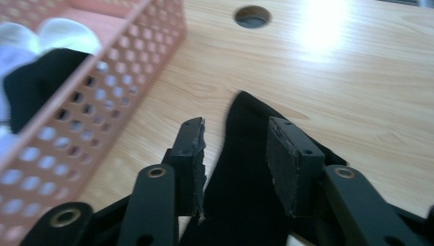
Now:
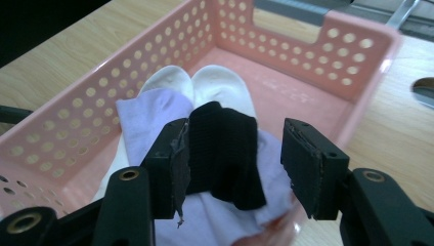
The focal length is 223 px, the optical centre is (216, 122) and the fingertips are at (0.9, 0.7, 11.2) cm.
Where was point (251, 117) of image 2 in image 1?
[86, 53]
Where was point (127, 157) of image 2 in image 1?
out of view
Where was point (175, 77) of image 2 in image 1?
[19, 36]
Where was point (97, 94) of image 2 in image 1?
out of view
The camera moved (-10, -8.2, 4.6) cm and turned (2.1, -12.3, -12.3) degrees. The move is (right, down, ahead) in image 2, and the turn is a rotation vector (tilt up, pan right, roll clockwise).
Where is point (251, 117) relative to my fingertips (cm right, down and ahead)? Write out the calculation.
Match in image 1: (86, 53)
Lens distortion: small
Without the rotation = (86, 53) rotated by (-2.1, 12.3, 12.3) degrees = (159, 49)
Parallax in x = 159 - 251 = -92 px
Pixels from centre = 159 - 216 = -57 px
Depth = (focal length × move right - pixels from centre × move ahead) / parallax = (223 × (-10) - (-57) × 4.6) / (-92) = (-2230 - (-262.2)) / (-92) = -1967.8 / (-92) = 21.4 cm
Right of the camera = (x - centre x) × depth / focal length = (251 - 216) × 21.4 / 223 = 3.4 cm
Down from the camera = (y - centre y) × depth / focal length = (117 - 122) × 21.4 / 223 = -0.5 cm
From the fingertips = (right, down, depth) - fingertips = (3.4, -0.5, 21.4) - (0.9, 0.7, 11.2) = (2.5, -1.2, 10.2) cm
Between the fingers? no
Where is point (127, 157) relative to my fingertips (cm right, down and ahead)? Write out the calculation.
Match in image 1: out of view, so can't triangulate
Depth ≈ 22.6 cm
Right of the camera = (x - centre x) × depth / focal length = (127 - 216) × 22.6 / 223 = -9.0 cm
Down from the camera = (y - centre y) × depth / focal length = (157 - 122) × 22.6 / 223 = 3.5 cm
From the fingertips = (right, down, depth) - fingertips = (-9.0, 3.5, 22.6) - (0.9, 0.7, 11.2) = (-9.9, 2.8, 11.4) cm
Between the fingers? no
